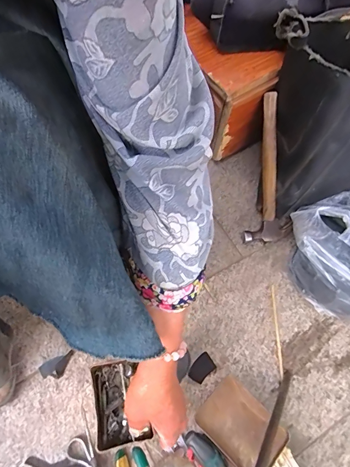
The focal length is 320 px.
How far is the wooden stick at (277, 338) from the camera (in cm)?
56.9
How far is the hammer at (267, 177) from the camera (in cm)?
62.1
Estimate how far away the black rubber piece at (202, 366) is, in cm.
52.8
